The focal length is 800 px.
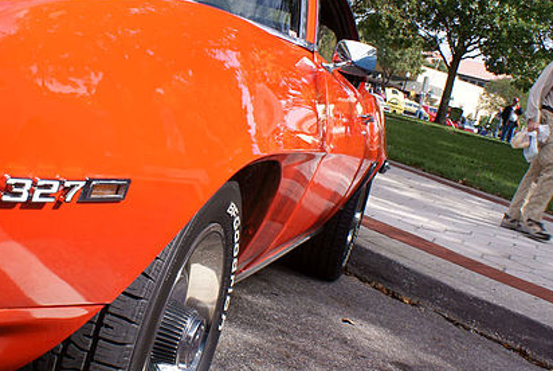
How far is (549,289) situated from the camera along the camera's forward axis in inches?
202

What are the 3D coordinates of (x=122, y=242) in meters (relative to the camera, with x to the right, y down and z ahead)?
(-0.28, 0.10, 1.45)

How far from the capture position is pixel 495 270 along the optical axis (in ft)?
17.3

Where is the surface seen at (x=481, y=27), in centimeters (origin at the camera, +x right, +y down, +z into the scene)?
(896, -696, 3616)

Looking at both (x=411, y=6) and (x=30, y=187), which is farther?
(x=411, y=6)

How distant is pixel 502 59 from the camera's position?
37.9 m

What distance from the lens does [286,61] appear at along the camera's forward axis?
231cm

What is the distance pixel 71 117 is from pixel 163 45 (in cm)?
32

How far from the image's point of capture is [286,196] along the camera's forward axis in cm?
239

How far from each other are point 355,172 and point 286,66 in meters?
1.34

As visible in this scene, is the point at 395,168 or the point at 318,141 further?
the point at 395,168

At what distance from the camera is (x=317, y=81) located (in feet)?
8.61

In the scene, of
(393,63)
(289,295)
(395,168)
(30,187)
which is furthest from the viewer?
(393,63)

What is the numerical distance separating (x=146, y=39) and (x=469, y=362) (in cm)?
265

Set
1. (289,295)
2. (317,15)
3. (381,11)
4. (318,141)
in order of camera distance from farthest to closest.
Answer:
(381,11) → (289,295) → (317,15) → (318,141)

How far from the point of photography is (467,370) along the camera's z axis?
3518 mm

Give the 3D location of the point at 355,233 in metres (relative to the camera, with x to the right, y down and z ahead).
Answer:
(0.43, 0.26, 4.54)

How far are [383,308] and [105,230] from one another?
298cm

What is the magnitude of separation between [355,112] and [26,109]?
2242mm

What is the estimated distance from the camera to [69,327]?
1454mm

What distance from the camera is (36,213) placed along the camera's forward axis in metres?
1.26

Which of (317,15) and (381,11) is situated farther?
(381,11)

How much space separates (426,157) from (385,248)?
8114mm
